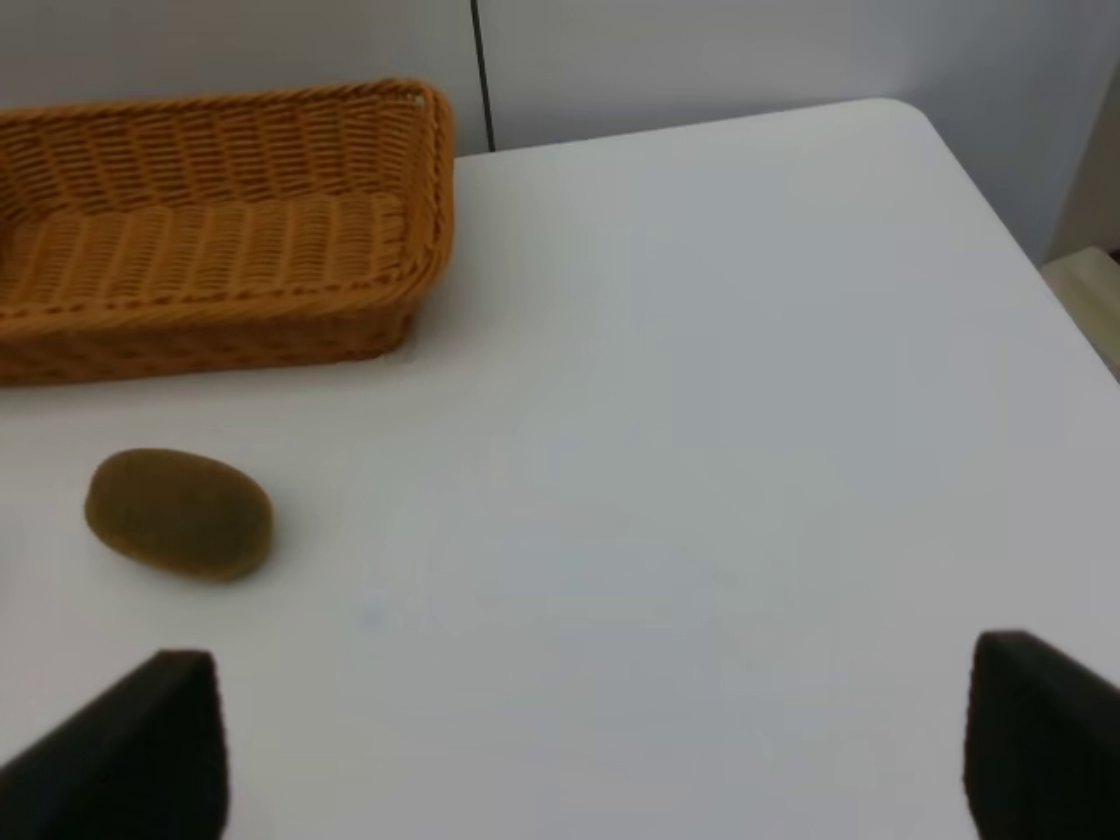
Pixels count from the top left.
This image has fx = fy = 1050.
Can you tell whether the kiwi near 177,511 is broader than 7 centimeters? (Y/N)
N
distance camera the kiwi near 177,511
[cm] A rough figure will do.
43 centimeters
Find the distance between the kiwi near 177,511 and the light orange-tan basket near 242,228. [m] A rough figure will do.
0.25 meters
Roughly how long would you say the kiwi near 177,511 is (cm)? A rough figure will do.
7 centimeters
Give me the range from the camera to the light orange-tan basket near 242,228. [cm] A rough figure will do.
63 centimeters
